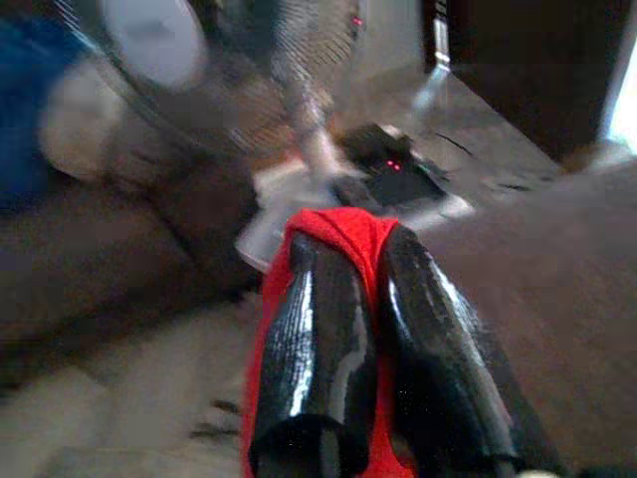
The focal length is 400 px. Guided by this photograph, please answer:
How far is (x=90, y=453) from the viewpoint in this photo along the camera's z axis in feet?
2.907

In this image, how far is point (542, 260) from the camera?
269 millimetres

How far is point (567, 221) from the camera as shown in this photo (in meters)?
0.287

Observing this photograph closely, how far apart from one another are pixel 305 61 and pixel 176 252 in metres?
0.603

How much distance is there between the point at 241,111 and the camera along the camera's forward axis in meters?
0.447

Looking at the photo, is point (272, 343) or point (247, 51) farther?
point (247, 51)

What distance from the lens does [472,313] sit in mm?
64

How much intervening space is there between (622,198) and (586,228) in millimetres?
42

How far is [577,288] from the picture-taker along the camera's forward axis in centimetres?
25.1

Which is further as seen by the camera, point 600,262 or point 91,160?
point 91,160

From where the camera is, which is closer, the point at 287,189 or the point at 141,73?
the point at 141,73

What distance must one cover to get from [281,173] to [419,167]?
0.316 metres

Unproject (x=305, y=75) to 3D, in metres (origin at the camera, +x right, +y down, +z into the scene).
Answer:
(-0.015, -0.167, 0.424)

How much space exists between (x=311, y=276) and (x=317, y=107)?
1.372 feet

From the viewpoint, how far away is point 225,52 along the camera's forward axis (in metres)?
0.375

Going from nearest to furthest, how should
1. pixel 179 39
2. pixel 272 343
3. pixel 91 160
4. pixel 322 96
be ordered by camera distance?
pixel 272 343 → pixel 179 39 → pixel 322 96 → pixel 91 160

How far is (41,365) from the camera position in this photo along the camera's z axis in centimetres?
97.9

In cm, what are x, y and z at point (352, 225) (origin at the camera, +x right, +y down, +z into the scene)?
(0.7, -0.2, 8.0)

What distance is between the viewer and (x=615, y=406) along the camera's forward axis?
0.219 metres

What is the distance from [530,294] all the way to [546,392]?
60 millimetres

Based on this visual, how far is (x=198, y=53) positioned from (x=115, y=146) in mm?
518

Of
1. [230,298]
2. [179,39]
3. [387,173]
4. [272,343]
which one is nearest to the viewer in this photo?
[272,343]

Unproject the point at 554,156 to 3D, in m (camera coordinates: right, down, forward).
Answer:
(0.629, -0.207, 1.074)
